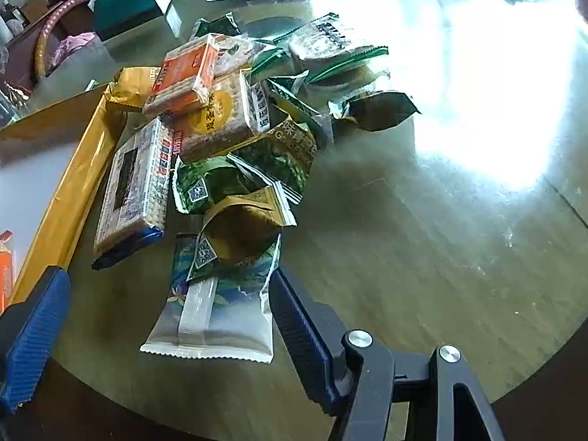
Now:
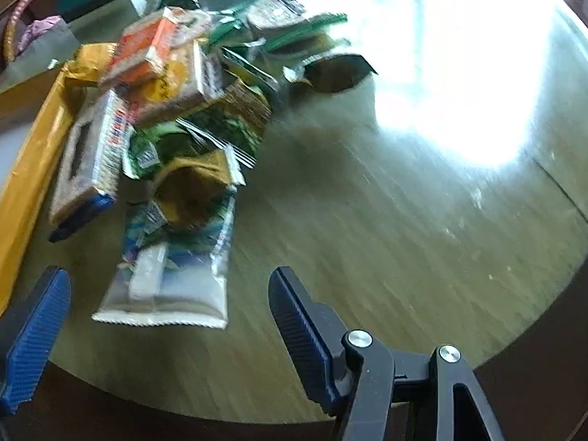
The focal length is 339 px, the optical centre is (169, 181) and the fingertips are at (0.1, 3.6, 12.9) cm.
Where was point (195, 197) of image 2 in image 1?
[247, 235]
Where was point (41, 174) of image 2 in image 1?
[83, 199]
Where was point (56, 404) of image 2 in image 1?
[83, 423]
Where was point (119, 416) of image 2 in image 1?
out of view
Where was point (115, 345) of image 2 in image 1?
[158, 375]
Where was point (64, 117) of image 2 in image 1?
[105, 141]
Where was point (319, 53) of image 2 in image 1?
[361, 87]
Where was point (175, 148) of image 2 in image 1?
[224, 183]
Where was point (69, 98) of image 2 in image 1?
[110, 121]
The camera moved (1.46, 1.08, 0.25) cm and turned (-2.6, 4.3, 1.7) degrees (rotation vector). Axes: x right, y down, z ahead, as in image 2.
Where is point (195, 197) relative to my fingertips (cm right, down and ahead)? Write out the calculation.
Match in image 1: (247, 235)
Lens distortion: small
Corrected for the turn = (247, 235) rotated by (2.6, -4.3, -1.7) degrees = (222, 217)
Disparity in x = 222 - 195 = 27 px
Pixels from centre = 222 - 169 = 53 px
Depth = (focal length * move right - pixels from centre * move ahead) / disparity = (339 * 1.46 - 53 * 0.25) / 27 = (494.94 - 13.25) / 27 = 481.69 / 27 = 17.8 cm
Right of the camera = (x - centre x) * depth / focal length = (195 - 169) * 17.8 / 339 = 1.4 cm
Down from the camera = (y - centre y) * depth / focal length = (197 - 181) * 17.8 / 339 = 0.8 cm
From the fingertips = (right, down, depth) - fingertips = (1.4, 0.8, 17.8) - (0.1, 3.6, 12.9) = (1.3, -2.8, 4.9) cm
Between the fingers? no
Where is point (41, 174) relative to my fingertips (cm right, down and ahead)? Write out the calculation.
Match in image 1: (83, 199)
Lens distortion: too large to triangulate
Depth by eye ~ 26.6 cm
Right of the camera ~ -10.6 cm
Down from the camera ~ -0.6 cm
From the fingertips = (right, down, depth) - fingertips = (-10.6, -0.6, 26.6) - (0.1, 3.6, 12.9) = (-10.7, -4.2, 13.7) cm
Between the fingers? no
